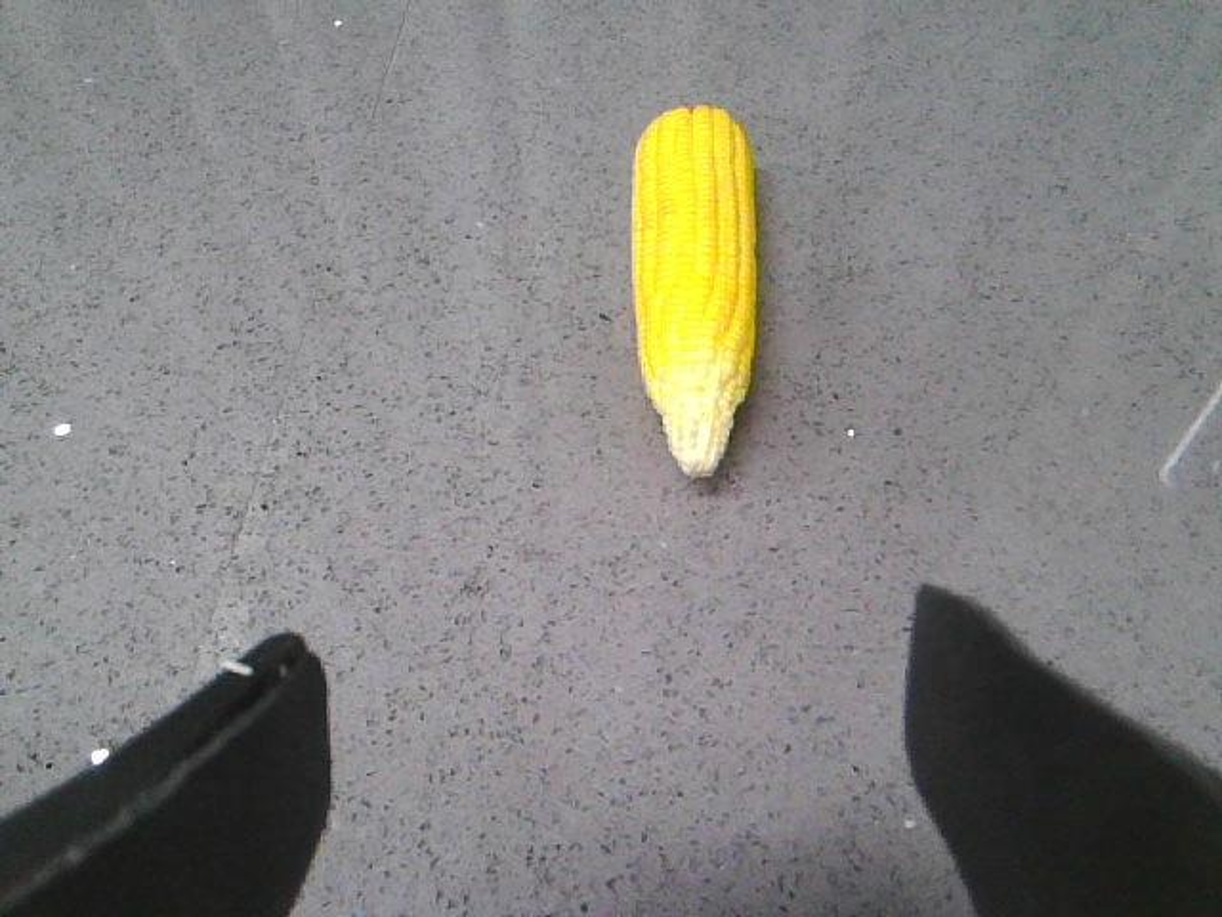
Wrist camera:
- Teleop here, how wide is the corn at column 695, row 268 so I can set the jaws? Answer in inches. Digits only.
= 1.9
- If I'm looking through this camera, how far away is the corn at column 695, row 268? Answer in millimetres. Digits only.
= 345
